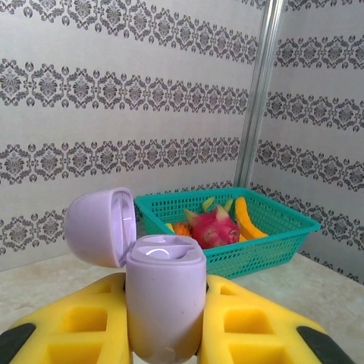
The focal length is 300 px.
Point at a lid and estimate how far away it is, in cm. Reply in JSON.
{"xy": [98, 228], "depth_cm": 7.3}
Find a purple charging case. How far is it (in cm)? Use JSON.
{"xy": [162, 274], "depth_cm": 6.8}
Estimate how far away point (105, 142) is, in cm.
61.0
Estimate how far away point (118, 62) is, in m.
0.575
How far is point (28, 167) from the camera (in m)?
0.529
